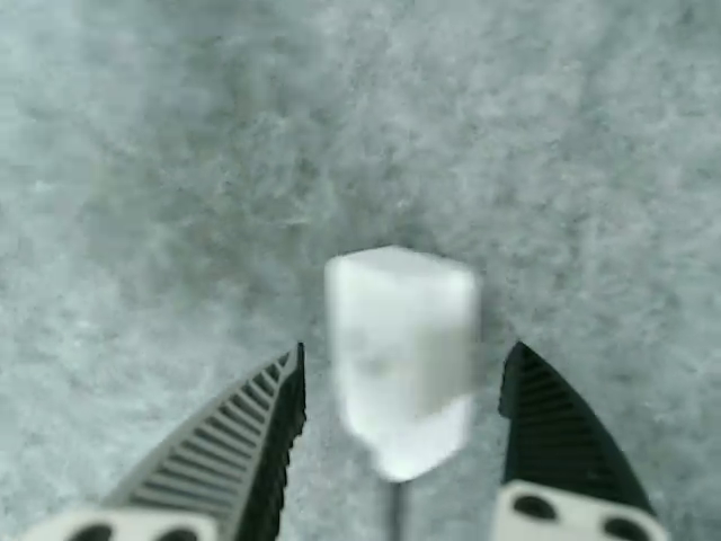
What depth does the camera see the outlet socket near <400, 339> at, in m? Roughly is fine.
0.12 metres.
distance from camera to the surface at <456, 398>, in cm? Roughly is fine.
13 centimetres.
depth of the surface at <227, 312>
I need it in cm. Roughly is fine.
13 centimetres.
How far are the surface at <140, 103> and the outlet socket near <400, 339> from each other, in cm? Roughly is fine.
8 centimetres.
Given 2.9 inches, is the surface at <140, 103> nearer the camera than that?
No.
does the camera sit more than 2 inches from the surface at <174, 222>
Yes.
